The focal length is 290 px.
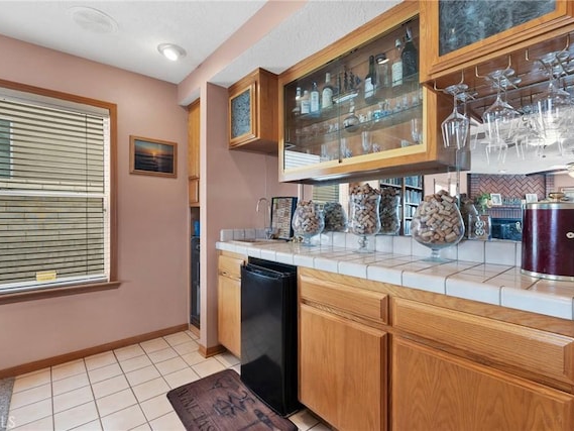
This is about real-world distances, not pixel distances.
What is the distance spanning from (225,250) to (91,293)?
1.23 metres

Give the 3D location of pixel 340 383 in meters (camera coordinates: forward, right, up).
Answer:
(1.44, 0.26, -0.84)

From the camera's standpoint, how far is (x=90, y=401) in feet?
5.98

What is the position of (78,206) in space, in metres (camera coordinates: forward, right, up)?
(2.40, -1.79, 0.08)

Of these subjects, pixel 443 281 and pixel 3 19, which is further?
pixel 3 19

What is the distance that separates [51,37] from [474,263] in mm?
3182

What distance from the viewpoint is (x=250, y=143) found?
2436 millimetres

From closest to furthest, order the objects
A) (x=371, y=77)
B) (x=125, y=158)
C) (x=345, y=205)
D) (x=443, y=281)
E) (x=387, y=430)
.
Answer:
(x=443, y=281) < (x=387, y=430) < (x=371, y=77) < (x=345, y=205) < (x=125, y=158)

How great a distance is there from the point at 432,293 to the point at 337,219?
1071 mm

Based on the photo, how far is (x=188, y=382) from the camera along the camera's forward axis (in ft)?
6.76

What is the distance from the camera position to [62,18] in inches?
75.3

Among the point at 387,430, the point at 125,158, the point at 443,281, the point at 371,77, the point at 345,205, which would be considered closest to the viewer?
the point at 443,281

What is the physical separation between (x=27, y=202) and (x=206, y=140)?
4.79ft

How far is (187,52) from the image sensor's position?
2.35 metres

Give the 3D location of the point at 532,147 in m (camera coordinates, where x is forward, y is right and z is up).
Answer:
(1.26, 1.05, 0.29)

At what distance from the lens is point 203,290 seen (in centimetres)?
251

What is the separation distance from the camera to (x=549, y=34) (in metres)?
0.95

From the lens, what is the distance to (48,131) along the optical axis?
7.46ft

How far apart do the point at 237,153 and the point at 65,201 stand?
1.50m

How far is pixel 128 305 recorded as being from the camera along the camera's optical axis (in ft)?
8.61

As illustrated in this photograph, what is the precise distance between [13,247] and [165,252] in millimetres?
1134

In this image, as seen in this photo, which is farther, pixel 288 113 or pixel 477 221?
pixel 288 113

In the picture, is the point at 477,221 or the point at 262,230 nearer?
the point at 477,221
